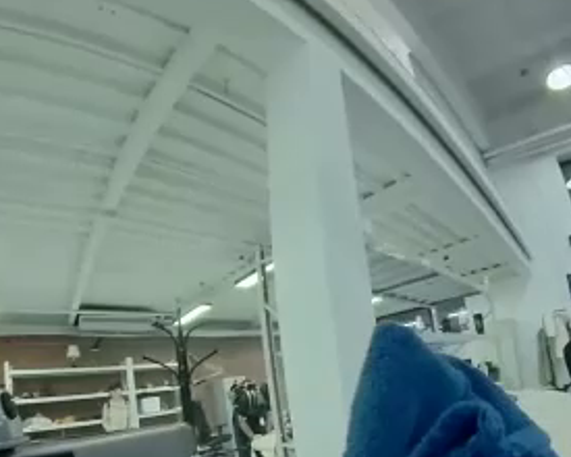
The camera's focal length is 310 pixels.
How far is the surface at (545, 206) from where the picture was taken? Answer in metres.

The camera is 4.598 m from the surface at (545, 206).

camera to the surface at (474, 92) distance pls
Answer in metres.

The surface at (474, 92) sits about 5.252 m away.

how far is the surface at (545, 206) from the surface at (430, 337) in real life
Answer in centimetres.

520.5 cm or so.

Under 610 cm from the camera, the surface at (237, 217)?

yes

